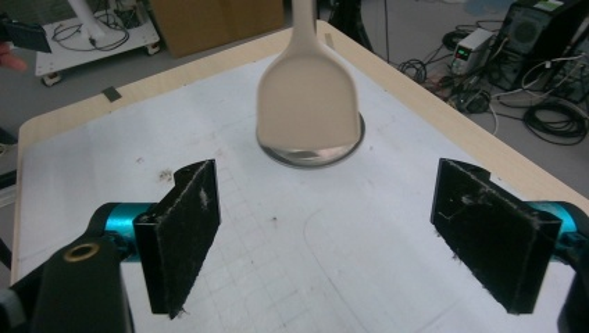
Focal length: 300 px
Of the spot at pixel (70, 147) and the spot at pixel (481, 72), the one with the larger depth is the spot at pixel (481, 72).
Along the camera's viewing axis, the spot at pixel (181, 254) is 7.7 cm out.
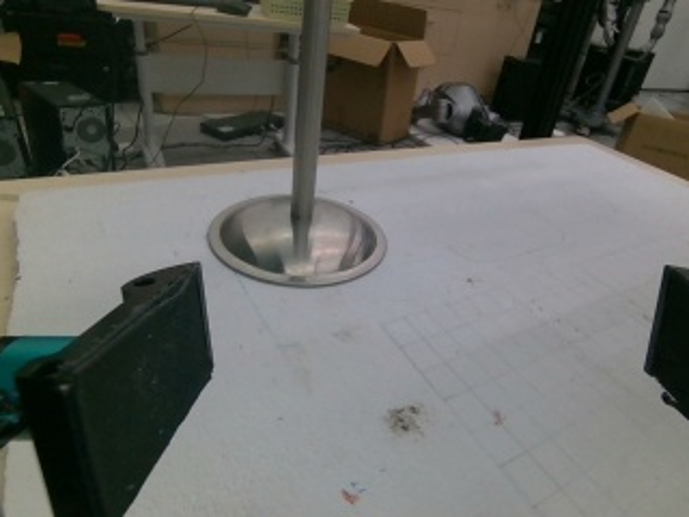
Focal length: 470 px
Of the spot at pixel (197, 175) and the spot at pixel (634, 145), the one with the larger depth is the spot at pixel (634, 145).
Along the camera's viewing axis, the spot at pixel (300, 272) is 35.5 cm out.
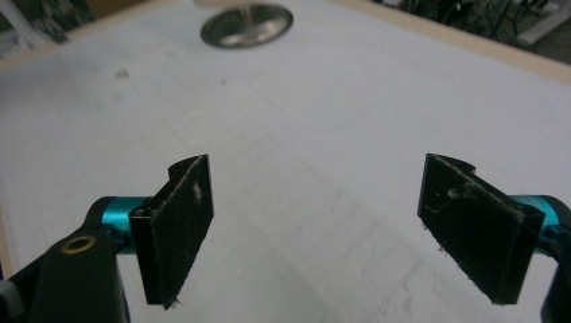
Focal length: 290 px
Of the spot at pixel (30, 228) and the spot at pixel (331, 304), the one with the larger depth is the spot at pixel (30, 228).
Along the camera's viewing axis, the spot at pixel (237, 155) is 28.5 cm out.
